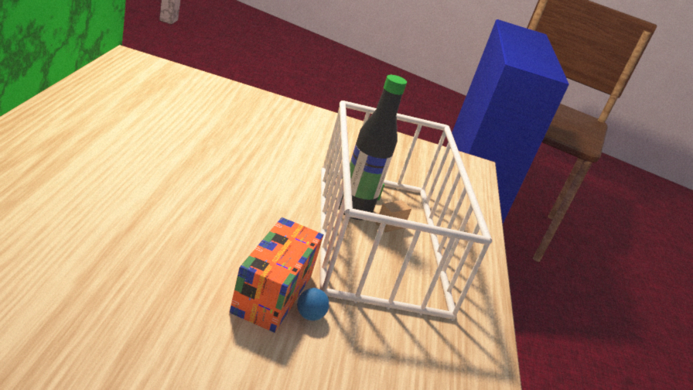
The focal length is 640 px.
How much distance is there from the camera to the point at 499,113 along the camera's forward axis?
5.146ft

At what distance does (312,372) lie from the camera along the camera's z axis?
2.358ft

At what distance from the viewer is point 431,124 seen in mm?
1061

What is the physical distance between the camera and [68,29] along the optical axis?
43.83 inches

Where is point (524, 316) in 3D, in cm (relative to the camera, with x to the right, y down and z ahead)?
(57.3, 39.1, 204.1)

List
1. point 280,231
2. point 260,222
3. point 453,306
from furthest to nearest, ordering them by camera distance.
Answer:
point 260,222
point 453,306
point 280,231

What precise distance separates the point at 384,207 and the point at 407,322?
0.22 m

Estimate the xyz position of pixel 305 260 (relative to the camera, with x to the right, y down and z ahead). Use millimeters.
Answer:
(-49, 79, 769)

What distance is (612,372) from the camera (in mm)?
1922

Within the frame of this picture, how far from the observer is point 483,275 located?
38.26 inches

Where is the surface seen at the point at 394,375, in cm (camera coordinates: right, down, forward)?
(5.6, 21.3, 74.7)

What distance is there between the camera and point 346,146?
90.3cm

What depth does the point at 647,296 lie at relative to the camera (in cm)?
234.3

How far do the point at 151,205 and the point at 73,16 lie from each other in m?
0.44

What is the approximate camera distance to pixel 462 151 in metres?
1.74

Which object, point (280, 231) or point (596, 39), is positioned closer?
point (280, 231)

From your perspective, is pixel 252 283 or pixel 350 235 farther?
pixel 350 235

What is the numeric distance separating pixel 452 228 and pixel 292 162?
299 millimetres

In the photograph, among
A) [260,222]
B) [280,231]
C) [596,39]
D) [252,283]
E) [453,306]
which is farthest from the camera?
[596,39]

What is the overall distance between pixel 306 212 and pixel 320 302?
24.7 cm

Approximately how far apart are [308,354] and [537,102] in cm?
103.3

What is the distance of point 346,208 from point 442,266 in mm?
150
